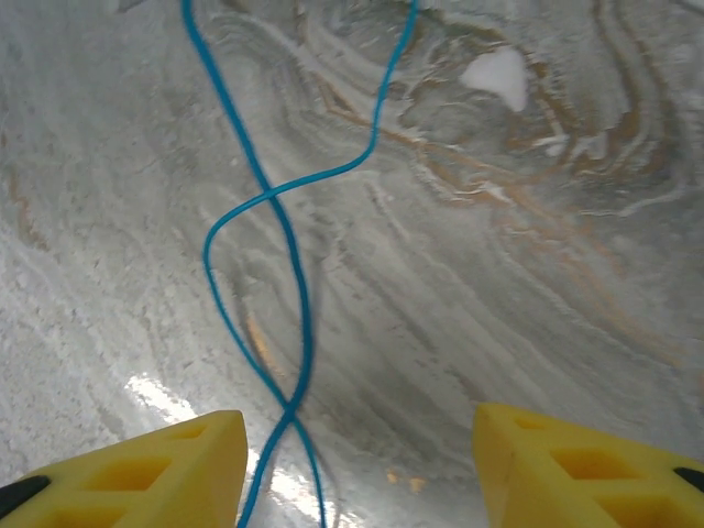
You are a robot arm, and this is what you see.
Work out how far pixel column 329, row 384 is from the camera's viewpoint. Reply in plain English. Answer: Looking through the camera, pixel column 329, row 384 is about 13.2 centimeters away.
Which is closer to the camera if you compare pixel column 563, row 347 and pixel column 146, row 25? Reply in plain English. Answer: Between pixel column 146, row 25 and pixel column 563, row 347, the nearer to the camera turns out to be pixel column 563, row 347.
How much distance separates the camera from pixel column 614, row 353? Reply in plain English. Answer: The camera is separated from pixel column 614, row 353 by 12.3 centimeters.
